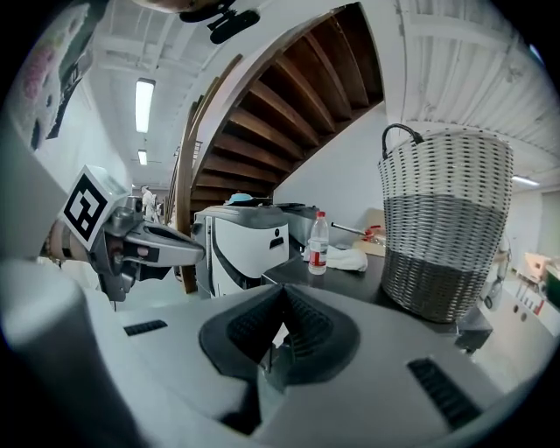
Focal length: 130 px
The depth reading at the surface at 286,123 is 1127 mm.
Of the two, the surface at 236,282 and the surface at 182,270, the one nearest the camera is the surface at 236,282.
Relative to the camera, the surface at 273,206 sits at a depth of 847 mm.
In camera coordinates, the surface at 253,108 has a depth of 916 mm.
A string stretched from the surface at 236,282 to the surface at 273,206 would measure 506 mm.
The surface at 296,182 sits 1874 mm from the camera.
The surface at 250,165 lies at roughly 1566 mm from the camera.
